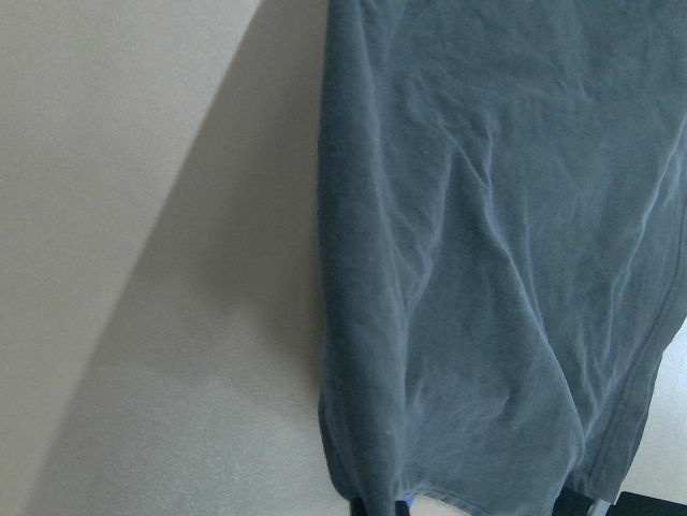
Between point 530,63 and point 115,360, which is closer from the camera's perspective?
point 115,360

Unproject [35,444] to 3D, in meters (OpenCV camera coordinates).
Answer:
(-0.105, 0.063, 0.170)

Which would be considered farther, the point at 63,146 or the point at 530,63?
the point at 530,63

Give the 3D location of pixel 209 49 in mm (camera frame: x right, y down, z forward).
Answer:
(-50, -79, 187)

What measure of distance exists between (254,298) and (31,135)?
96 millimetres

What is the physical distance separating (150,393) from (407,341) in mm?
120

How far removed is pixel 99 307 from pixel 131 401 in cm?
3.7

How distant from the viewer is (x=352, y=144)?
202 mm

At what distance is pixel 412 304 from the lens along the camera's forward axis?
24.3 cm

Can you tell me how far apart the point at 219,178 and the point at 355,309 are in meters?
0.073

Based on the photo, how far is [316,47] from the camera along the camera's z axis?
0.686 feet

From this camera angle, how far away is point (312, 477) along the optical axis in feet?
0.762

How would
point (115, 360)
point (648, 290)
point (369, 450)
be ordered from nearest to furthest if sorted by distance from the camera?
point (369, 450) < point (115, 360) < point (648, 290)

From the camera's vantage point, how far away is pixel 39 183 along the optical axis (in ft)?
0.532

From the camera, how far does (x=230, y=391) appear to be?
20.5 cm

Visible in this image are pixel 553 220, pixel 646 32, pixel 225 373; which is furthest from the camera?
pixel 646 32

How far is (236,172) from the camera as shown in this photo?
0.644 feet

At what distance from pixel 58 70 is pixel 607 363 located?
1.198 feet

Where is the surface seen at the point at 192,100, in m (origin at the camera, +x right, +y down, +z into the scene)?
(-0.056, -0.060, 0.186)

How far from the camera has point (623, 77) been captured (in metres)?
0.325

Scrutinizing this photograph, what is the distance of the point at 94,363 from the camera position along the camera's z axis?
0.581ft

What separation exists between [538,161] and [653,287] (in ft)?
0.543

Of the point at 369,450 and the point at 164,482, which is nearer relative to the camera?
the point at 369,450
